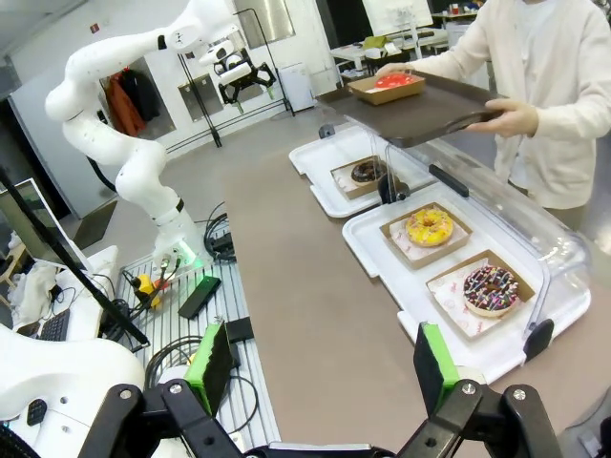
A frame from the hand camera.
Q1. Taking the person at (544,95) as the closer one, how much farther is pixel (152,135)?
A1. 344.1 cm.

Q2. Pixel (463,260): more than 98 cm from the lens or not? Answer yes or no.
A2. No.

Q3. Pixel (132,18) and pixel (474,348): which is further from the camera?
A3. Pixel (132,18).

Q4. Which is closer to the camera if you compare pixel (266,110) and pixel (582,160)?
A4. Pixel (582,160).

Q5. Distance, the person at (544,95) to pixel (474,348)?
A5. 56.7 cm.

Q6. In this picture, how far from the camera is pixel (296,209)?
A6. 89.9 cm.

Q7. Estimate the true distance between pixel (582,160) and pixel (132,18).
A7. 440.1 cm.

